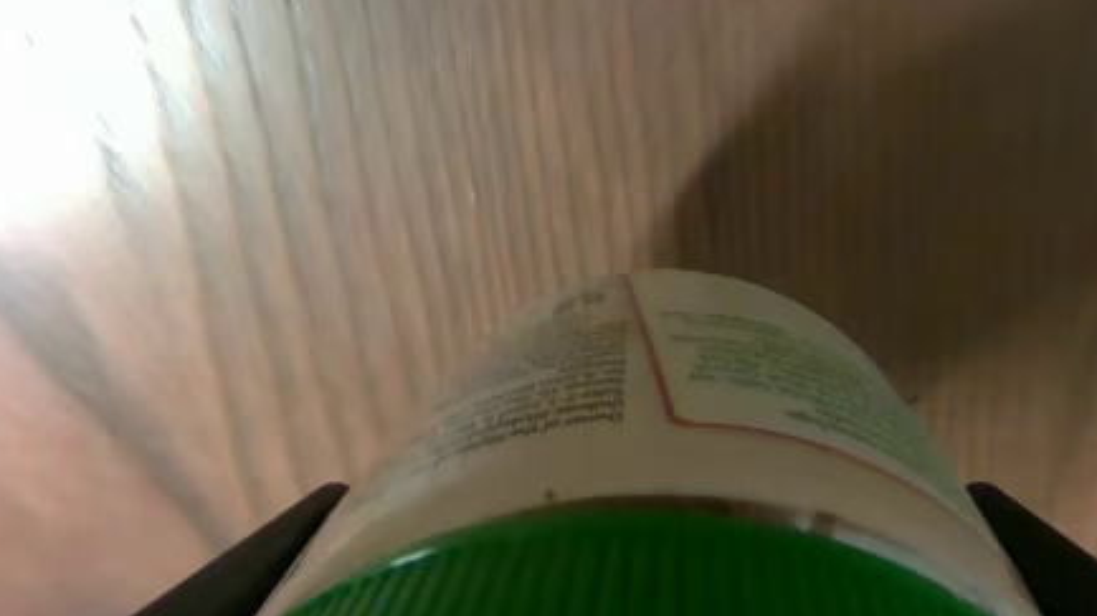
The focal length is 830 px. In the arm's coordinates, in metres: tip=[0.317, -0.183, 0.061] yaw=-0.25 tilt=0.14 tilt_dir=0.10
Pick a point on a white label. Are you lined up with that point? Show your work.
White label: pixel (758, 361)
Where the gripper would land: (587, 272)
Gap right in the image ≈ 0.012 m
Gap up in the image ≈ 0.025 m (as if seen from straight overhead; perspective puts the point's pixel below the landing spot)
Image right, in the arm's axes = (cos(yaw), sin(yaw)) = (cos(-0.25), sin(-0.25)) = (0.969, -0.247)
Image up, in the arm's axes = (-sin(yaw), cos(yaw)) = (0.247, 0.969)
Move = gap right · image right + gap up · image up = 0.012 · (0.969, -0.247) + 0.025 · (0.247, 0.969) = (0.018, 0.021) m
Goal = tip + move = (0.317, -0.183) + (0.018, 0.021) = (0.335, -0.162) m
Length of the move = √(0.018² + 0.021²) = 0.028 m
Lined up (within 0.02 m)? 0.028 ≥ 0.02, so no
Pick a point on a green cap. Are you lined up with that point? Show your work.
Green cap: pixel (659, 612)
Where the gripper would land: (587, 272)
Gap right in the image ≈ -0.003 m
Gap up in the image ≈ 0.027 m (as if seen from straight overhead; perspective puts the point's pixel below the landing spot)
Image right, in the arm's axes = (cos(yaw), sin(yaw)) = (cos(-0.25), sin(-0.25)) = (0.969, -0.247)
Image up, in the arm's axes = (-sin(yaw), cos(yaw)) = (0.247, 0.969)
Move = gap right · image right + gap up · image up = -0.003 · (0.969, -0.247) + 0.027 · (0.247, 0.969) = (0.004, 0.027) m
Goal = tip + move = (0.317, -0.183) + (0.004, 0.027) = (0.321, -0.156) m
Length of the move = √(0.004² + 0.027²) = 0.027 m
Lined up (within 0.02 m)? 0.027 ≥ 0.02, so no
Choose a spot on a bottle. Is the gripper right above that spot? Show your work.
Bottle: pixel (672, 399)
Where the gripper would land: (587, 272)
Gap right in the image ≈ 0.001 m
Gap up in the image ≈ 0.027 m (as if seen from straight overhead; perspective puts the point's pixel below the landing spot)
Image right, in the arm's axes = (cos(yaw), sin(yaw)) = (cos(-0.25), sin(-0.25)) = (0.969, -0.247)
Image up, in the arm's axes = (-sin(yaw), cos(yaw)) = (0.247, 0.969)
Move = gap right · image right + gap up · image up = 0.001 · (0.969, -0.247) + 0.027 · (0.247, 0.969) = (0.008, 0.026) m
Goal = tip + move = (0.317, -0.183) + (0.008, 0.026) = (0.325, -0.157) m
Length of the move = √(0.008² + 0.026²) = 0.027 m
Lined up (within 0.02 m)? 0.027 ≥ 0.02, so no
